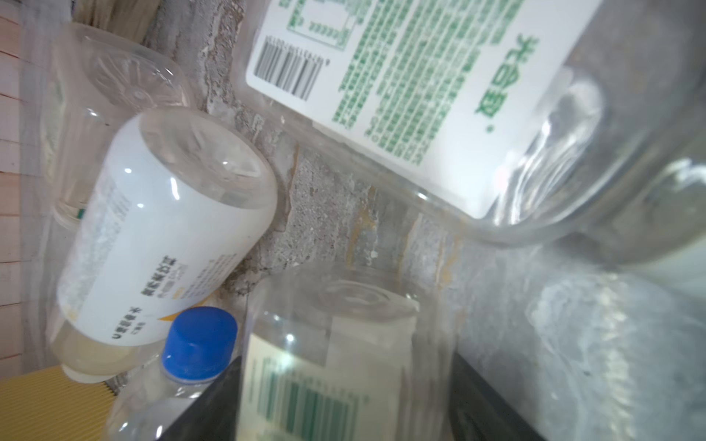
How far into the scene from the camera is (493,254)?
0.305 feet

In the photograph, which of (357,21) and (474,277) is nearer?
(357,21)

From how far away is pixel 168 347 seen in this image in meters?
0.111

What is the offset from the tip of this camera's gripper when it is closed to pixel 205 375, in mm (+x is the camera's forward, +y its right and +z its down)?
(16, -62, 11)

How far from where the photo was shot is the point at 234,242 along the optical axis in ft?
0.344

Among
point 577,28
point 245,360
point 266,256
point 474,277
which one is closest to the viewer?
point 577,28

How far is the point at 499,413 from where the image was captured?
65mm

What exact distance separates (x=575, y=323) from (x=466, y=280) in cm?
3.4

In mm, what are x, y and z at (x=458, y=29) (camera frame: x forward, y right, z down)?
(61, 28, -45)

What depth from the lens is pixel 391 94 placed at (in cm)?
6.9

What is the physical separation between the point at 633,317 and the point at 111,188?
176 millimetres

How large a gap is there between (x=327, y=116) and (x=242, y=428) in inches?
3.45

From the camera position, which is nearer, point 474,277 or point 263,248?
point 474,277

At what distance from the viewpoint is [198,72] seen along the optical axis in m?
0.177

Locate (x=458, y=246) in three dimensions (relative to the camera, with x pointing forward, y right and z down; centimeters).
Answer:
(9.9, 4.5, 0.7)

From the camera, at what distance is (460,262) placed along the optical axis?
0.098 metres

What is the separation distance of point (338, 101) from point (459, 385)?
0.094 m

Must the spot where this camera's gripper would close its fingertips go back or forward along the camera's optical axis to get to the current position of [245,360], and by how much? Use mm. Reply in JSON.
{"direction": "back", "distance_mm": 23}

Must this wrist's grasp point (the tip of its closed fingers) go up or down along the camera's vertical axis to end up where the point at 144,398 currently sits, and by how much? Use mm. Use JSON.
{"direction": "down", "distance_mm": 29}

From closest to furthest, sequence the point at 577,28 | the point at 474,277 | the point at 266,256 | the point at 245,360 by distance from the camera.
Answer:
the point at 577,28 → the point at 245,360 → the point at 474,277 → the point at 266,256

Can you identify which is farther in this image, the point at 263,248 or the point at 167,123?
the point at 263,248

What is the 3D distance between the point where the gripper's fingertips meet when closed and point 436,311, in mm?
43

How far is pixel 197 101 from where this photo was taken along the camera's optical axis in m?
0.177

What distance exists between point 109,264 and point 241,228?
2.03 inches

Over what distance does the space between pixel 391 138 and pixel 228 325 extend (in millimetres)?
114

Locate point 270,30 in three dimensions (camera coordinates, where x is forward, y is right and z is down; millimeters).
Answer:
(88, -27, -66)

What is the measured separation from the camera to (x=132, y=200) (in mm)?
85
